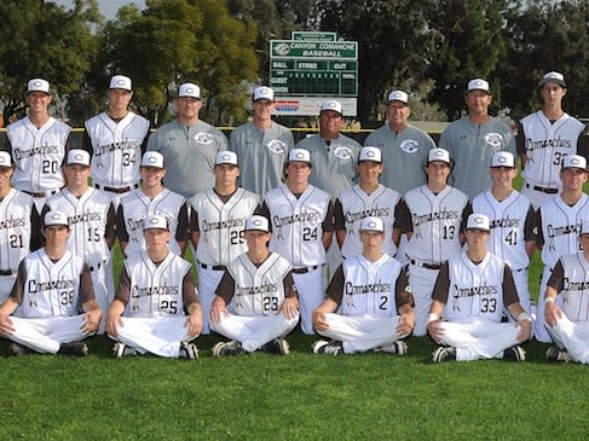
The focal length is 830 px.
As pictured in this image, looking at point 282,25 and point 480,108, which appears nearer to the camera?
point 480,108

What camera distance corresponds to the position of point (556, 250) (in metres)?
6.48

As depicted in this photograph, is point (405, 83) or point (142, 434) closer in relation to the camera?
point (142, 434)

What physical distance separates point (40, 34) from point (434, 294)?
4006cm

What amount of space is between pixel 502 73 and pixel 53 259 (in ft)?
159

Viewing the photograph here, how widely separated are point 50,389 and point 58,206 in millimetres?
1859

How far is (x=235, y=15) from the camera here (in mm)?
55301

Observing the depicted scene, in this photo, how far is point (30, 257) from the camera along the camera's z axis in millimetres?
6357

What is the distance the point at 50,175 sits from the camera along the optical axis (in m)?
7.24

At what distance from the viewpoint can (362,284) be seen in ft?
20.7

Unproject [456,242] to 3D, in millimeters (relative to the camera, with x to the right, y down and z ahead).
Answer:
(1326, 178, 6724)

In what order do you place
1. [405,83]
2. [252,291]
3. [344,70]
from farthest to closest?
1. [405,83]
2. [344,70]
3. [252,291]

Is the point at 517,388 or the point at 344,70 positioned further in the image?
the point at 344,70

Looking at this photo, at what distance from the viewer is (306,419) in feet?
15.7

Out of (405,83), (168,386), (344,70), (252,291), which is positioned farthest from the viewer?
(405,83)

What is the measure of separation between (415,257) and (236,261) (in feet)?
4.95

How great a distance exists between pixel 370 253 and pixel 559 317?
1467 mm

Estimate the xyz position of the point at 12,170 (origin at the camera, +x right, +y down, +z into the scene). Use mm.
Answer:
(-2383, -420, 7096)

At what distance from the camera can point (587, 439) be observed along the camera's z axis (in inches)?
176

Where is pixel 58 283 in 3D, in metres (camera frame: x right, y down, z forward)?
(-1.77, 0.47, 6.29)

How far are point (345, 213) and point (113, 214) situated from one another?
191cm

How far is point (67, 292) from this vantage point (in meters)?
6.32

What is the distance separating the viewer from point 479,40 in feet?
158
